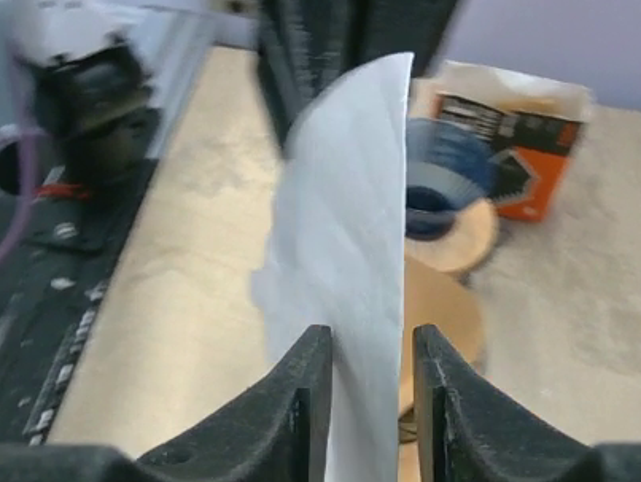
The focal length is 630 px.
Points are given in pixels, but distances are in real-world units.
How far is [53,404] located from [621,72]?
74.7 cm

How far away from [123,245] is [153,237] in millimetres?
27

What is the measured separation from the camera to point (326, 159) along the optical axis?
0.15m

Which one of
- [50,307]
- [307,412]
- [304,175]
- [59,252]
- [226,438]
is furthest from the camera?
[59,252]

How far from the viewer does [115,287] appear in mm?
550

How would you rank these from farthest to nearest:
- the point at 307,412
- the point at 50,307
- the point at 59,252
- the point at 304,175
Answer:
the point at 59,252 → the point at 50,307 → the point at 304,175 → the point at 307,412

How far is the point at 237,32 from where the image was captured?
32.30 inches

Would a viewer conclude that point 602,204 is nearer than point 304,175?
No

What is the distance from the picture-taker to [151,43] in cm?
77.6

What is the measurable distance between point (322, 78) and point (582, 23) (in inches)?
27.91

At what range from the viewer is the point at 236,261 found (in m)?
0.57

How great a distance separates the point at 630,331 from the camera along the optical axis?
0.55m

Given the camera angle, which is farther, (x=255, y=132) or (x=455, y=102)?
(x=255, y=132)

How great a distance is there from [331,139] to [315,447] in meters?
0.07

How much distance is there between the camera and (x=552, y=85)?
1.882 feet

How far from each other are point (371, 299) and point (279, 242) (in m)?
0.05

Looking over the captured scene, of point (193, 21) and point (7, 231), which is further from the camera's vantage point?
point (193, 21)

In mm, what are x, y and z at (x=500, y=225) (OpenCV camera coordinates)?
(183, -16, 626)

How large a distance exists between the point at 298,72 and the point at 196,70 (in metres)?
0.63

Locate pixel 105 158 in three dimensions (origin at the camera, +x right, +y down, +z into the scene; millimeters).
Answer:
(-193, -74, 588)

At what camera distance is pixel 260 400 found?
9.7 cm

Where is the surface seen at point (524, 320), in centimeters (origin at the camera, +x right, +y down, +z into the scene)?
(18.4, 7.2, 55.0)

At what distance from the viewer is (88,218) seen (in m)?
0.58
